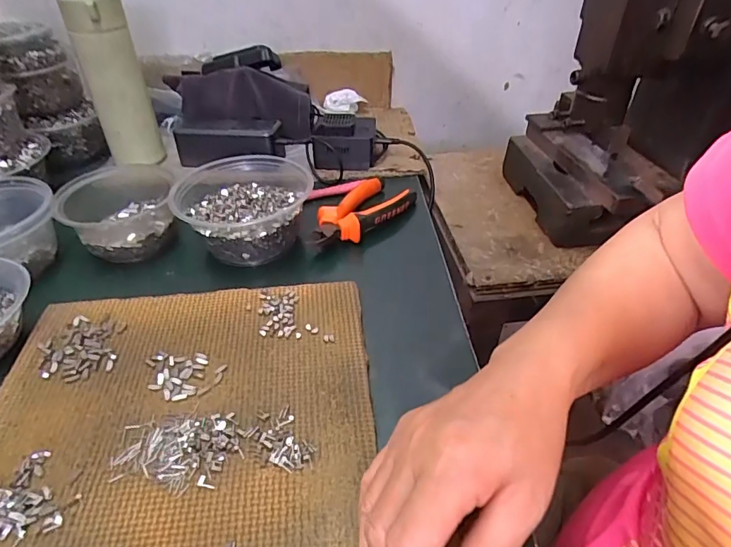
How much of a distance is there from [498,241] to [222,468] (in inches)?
14.26

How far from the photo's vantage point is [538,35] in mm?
703

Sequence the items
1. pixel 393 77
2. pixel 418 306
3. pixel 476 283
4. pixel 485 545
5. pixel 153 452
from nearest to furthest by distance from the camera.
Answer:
pixel 485 545
pixel 153 452
pixel 418 306
pixel 476 283
pixel 393 77

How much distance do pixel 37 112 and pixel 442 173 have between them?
20.13 inches

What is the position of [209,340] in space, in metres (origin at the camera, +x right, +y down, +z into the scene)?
(-0.124, 0.054, 0.381)

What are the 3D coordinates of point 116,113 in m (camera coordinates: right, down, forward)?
(-0.298, -0.191, 0.570)

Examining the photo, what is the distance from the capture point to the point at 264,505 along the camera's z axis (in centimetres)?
27.9

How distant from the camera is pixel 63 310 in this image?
40.8cm

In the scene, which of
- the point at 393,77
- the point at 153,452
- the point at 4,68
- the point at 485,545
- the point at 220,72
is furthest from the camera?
the point at 393,77

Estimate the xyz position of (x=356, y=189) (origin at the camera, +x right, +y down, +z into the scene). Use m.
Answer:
(-0.010, -0.094, 0.534)

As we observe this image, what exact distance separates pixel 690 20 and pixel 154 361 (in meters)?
0.492

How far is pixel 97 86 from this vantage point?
55.1 centimetres

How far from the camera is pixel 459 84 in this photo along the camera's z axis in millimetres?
717

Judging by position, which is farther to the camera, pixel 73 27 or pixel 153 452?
pixel 73 27

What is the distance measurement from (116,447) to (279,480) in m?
0.111

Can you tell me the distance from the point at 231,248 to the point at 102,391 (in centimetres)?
16.2

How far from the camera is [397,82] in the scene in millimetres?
745

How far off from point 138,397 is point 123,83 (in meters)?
0.396

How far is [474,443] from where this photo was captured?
0.213 m

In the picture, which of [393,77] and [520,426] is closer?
[520,426]

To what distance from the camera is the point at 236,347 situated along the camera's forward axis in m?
0.373

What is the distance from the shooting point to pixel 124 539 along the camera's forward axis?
0.873 ft

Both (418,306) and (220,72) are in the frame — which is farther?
(220,72)
